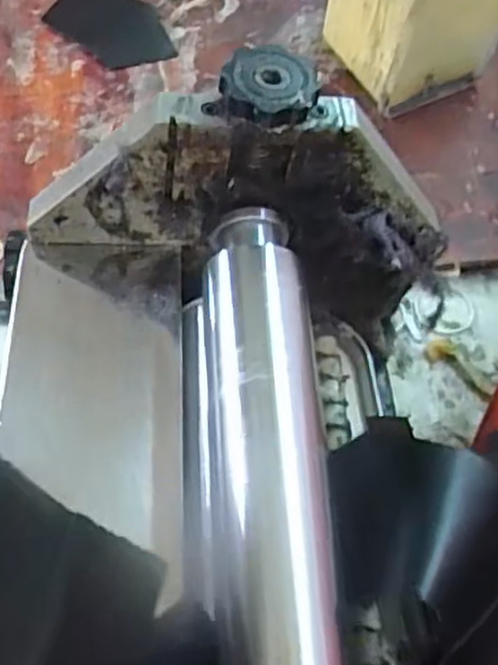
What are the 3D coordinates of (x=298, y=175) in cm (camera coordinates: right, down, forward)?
(2.4, -7.6, 32.9)

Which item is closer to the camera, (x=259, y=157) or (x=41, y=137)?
(x=259, y=157)

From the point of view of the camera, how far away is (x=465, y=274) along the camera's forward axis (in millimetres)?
578

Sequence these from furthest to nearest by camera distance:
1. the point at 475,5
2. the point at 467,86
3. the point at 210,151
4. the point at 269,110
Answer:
the point at 467,86, the point at 475,5, the point at 210,151, the point at 269,110

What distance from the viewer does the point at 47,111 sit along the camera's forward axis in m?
0.601

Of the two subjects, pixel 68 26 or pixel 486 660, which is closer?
pixel 486 660

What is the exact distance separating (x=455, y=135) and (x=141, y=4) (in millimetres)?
341

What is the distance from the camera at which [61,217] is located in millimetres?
343

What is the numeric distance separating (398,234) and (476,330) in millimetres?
226

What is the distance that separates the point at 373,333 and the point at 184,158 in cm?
19.8

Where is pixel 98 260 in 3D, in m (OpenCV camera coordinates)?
(-0.086, -0.041, 0.381)

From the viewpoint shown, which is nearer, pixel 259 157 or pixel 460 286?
pixel 259 157

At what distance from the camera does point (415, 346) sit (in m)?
0.552

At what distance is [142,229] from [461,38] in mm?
396

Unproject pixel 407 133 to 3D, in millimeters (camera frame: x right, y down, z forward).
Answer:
(146, -185, 632)

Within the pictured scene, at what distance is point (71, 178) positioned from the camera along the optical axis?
1.091ft

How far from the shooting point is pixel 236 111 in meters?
0.284

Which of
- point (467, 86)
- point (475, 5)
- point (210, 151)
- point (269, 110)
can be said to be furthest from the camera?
point (467, 86)

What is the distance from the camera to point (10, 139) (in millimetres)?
584

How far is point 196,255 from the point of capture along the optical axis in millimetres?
380

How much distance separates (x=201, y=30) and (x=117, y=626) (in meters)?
0.586

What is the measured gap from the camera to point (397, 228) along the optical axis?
1.197ft

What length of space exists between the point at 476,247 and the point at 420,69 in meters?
0.170
